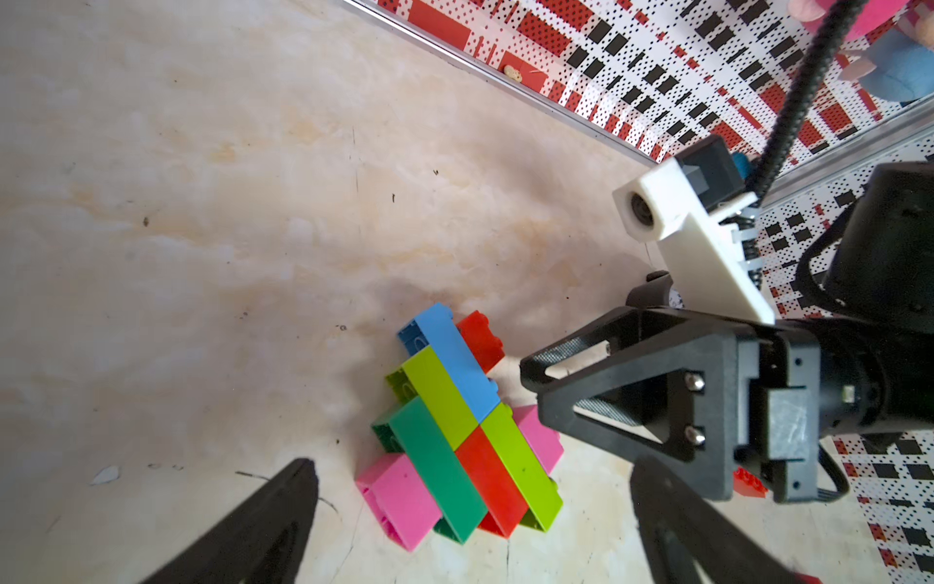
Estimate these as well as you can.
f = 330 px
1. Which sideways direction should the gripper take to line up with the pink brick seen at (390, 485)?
Left.
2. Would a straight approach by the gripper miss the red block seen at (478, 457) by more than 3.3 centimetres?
Yep.
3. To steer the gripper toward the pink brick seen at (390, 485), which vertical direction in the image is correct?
Down.
